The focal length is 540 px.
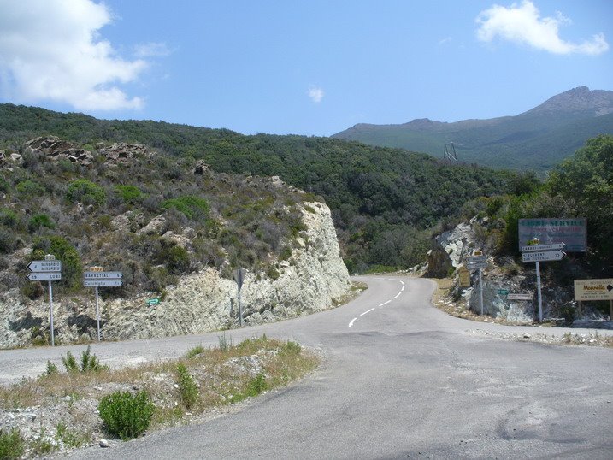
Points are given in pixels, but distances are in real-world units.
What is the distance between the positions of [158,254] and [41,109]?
2127 inches

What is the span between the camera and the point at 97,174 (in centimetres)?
3189

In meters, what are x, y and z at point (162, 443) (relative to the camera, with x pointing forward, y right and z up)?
(6.88, -1.84, -2.74)

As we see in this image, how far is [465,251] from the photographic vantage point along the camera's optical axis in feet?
99.5

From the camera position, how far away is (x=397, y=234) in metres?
54.1

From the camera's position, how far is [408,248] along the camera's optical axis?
1977 inches

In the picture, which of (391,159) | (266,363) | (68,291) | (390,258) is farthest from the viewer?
(391,159)

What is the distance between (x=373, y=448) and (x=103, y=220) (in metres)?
21.2

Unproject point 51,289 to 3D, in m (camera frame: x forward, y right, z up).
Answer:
(18.12, -8.62, -2.01)

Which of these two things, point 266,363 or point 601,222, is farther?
point 601,222

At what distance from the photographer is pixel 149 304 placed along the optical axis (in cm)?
1948

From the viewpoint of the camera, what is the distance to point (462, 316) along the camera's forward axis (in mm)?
20953

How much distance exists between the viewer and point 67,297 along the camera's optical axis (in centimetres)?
1895

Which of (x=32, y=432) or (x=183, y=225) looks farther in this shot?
(x=183, y=225)

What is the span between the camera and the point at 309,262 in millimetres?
28016

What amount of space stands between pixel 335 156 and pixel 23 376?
221 ft

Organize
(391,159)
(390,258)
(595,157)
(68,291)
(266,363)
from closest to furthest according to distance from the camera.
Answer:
(266,363) → (68,291) → (595,157) → (390,258) → (391,159)

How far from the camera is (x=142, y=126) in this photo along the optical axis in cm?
6862

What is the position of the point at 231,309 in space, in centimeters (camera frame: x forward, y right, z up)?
(2172, -305, -324)

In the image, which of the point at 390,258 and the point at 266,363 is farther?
the point at 390,258

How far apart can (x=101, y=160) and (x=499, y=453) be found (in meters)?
32.9

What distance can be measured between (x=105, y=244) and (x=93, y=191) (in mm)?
5941

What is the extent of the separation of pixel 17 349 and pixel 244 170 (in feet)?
141
